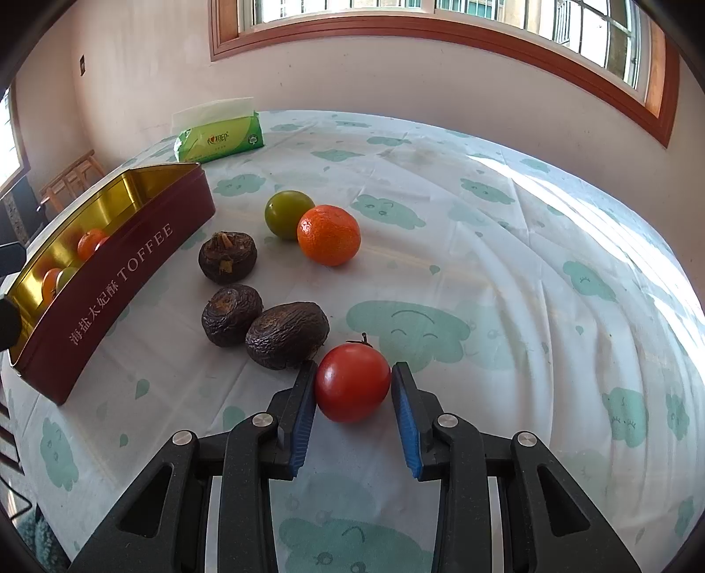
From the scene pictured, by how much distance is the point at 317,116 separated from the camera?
465 millimetres

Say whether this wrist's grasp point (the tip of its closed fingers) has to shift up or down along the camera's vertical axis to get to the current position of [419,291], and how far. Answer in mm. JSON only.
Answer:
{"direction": "up", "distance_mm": 41}

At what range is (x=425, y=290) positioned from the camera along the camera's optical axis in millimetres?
165

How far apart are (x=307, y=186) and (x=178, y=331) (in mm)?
181

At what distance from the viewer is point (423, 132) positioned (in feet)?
1.337

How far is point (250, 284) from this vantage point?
166 millimetres

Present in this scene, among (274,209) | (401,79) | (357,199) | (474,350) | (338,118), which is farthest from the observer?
(401,79)

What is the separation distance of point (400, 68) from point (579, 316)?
2.397ft

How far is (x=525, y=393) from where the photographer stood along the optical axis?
118mm

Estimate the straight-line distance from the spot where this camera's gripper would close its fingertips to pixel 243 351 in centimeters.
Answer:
6.1

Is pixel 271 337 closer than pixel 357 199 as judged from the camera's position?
Yes

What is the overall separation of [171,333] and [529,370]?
213mm

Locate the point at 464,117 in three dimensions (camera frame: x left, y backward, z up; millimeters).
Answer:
(-292, -558, 477)

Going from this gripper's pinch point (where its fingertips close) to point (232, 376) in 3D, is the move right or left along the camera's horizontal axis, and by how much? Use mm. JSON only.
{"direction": "left", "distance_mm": 63}

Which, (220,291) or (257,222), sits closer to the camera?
(220,291)

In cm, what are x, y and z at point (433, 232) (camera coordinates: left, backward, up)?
(-6.3, -20.4, 5.2)

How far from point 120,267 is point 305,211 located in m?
0.144

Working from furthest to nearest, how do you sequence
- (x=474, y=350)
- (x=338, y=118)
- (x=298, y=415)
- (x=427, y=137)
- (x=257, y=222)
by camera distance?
1. (x=338, y=118)
2. (x=427, y=137)
3. (x=257, y=222)
4. (x=474, y=350)
5. (x=298, y=415)

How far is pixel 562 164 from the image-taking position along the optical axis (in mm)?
505

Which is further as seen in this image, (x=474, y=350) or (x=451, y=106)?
(x=451, y=106)

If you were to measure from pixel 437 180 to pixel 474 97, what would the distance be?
503mm

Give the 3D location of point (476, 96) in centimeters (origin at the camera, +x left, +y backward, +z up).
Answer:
(-31.5, -50.2, 51.9)

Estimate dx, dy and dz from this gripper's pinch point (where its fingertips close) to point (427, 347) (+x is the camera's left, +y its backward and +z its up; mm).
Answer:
(-38, -10, 10)

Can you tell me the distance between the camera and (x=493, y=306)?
157mm

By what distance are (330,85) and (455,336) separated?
0.821 metres

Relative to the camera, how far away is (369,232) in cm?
20.1

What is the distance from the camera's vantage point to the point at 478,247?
0.193 meters
